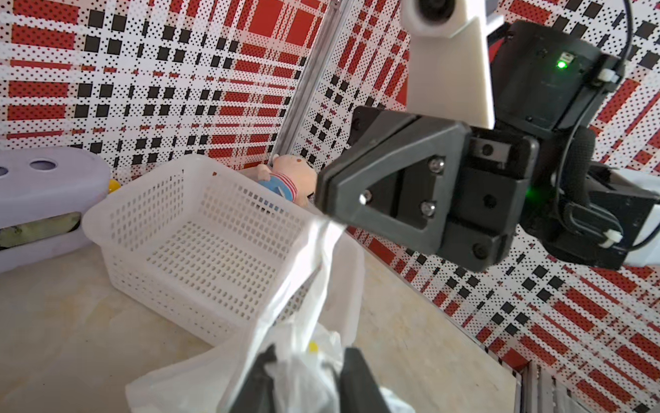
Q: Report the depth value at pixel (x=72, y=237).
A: It's roughly 17.0 inches from the lens.
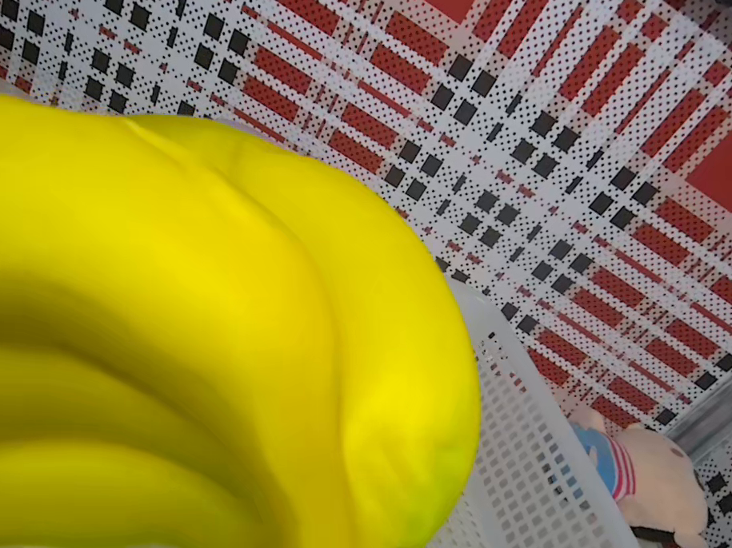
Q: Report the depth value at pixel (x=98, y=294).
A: It's roughly 3.1 inches from the lens.
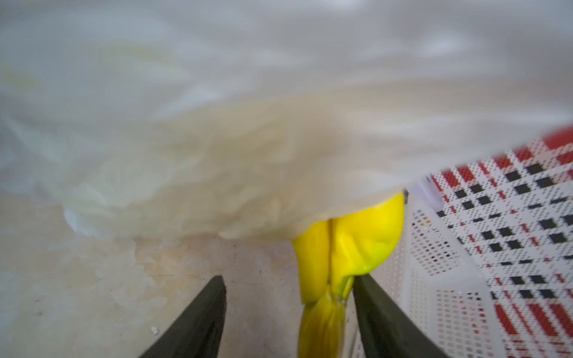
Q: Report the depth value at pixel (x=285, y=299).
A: It's roughly 11.1 inches from the lens.
